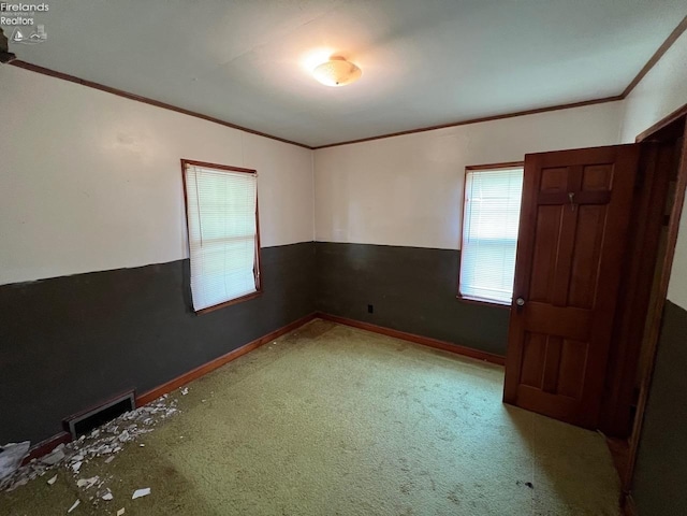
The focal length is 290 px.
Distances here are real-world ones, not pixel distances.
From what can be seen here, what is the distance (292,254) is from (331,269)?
627 mm

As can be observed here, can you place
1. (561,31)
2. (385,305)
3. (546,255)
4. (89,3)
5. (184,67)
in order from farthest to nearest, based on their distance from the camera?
(385,305) → (546,255) → (184,67) → (561,31) → (89,3)

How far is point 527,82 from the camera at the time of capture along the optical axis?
2064mm

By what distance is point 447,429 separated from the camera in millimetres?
2148

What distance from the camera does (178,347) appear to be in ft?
8.80

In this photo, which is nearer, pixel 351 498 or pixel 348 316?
pixel 351 498

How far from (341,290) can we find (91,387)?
2.75 m

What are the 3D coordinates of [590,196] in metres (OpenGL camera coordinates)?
(1.70, 0.42, -1.98)

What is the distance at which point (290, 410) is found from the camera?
7.75 feet

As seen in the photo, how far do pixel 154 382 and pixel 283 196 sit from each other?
2379mm

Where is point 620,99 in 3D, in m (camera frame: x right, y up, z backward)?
(2.22, 1.26, -2.30)

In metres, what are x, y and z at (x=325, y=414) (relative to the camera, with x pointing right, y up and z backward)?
(-0.14, -1.26, -2.31)

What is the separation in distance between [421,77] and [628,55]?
118 cm

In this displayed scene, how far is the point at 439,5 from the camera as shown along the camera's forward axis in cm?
129

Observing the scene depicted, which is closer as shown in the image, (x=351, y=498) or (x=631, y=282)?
(x=351, y=498)

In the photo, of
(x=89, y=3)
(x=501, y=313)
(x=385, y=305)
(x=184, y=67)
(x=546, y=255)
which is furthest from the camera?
(x=385, y=305)

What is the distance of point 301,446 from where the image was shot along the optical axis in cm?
198

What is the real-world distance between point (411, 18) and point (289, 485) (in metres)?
2.58

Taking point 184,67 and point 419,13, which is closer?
point 419,13

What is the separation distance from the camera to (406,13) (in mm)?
1331

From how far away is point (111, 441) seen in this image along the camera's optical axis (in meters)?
2.03

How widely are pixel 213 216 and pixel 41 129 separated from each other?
49.5 inches

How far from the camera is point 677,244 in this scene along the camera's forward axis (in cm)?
132
